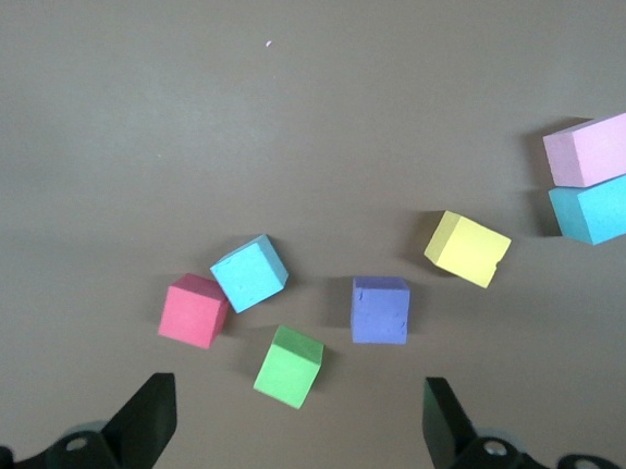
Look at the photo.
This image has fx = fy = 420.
Along the camera's viewing axis, the red block located at (194, 312) is 18.5 inches out.
The green block located at (289, 367) sits 18.7 inches from the camera.
From where the picture was taken, the spot at pixel (260, 245) is about 18.2 inches away.
